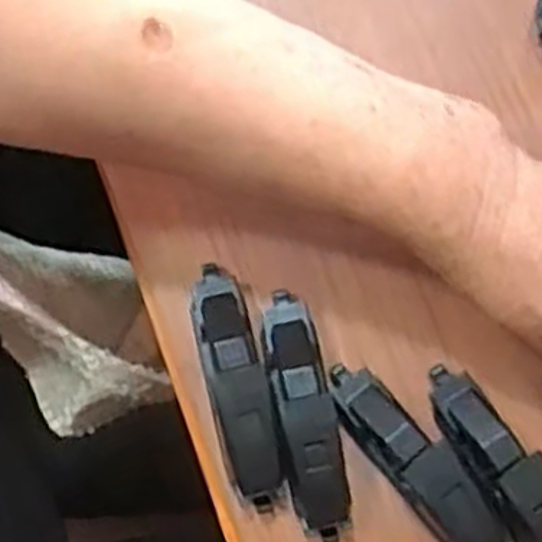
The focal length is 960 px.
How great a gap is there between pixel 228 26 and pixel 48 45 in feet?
0.170

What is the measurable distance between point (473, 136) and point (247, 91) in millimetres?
74

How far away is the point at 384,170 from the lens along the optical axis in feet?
0.905

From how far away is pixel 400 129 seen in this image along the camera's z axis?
0.917ft

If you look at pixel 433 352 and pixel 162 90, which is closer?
pixel 162 90

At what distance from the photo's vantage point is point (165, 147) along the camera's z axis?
27.5 cm

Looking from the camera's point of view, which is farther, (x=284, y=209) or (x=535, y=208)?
(x=284, y=209)

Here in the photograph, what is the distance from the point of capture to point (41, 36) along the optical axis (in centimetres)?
24.5

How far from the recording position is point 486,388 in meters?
0.343

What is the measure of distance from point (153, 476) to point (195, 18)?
331 mm

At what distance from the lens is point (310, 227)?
351 millimetres

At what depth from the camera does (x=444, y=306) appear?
346 millimetres

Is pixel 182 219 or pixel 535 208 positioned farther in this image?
pixel 182 219

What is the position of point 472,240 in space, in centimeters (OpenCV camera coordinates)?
(6.0, -0.9, 28.8)

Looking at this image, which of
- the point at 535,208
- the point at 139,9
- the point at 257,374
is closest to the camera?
the point at 139,9

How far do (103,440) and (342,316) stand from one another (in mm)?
235

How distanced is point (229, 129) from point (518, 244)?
0.093 m

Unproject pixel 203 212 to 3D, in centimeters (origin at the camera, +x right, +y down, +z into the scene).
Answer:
(-2.4, -2.1, 35.0)

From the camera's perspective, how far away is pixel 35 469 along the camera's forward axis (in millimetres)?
521

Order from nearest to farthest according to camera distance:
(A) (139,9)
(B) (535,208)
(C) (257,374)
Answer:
(A) (139,9) → (B) (535,208) → (C) (257,374)

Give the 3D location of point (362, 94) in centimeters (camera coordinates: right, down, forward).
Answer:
(2.7, -5.2, 28.2)

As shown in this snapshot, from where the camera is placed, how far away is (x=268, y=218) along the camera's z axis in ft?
1.150

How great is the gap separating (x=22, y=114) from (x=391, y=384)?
157 millimetres
